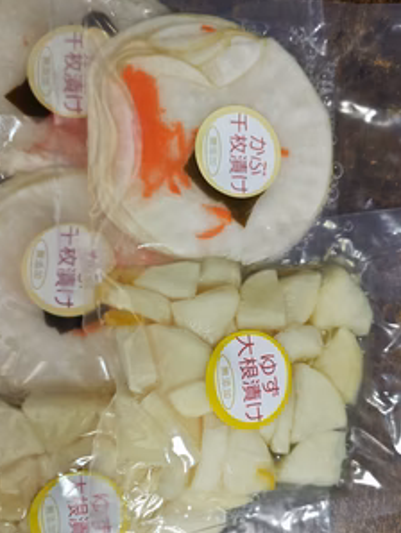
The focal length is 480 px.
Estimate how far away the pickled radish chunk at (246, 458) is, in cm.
24.5
